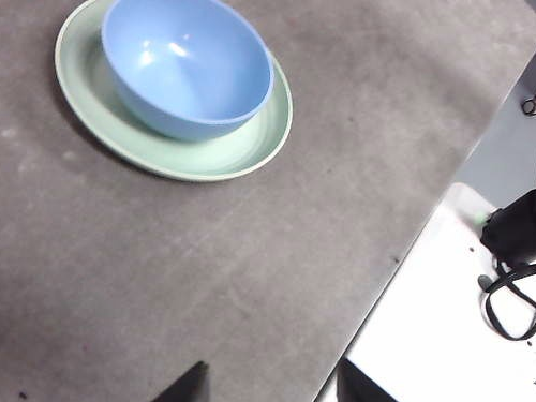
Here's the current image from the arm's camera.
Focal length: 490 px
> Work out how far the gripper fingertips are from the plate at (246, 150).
About 33.6 centimeters
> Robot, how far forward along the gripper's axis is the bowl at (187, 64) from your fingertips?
About 37.1 centimeters
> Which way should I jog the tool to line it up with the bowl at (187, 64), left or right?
Left
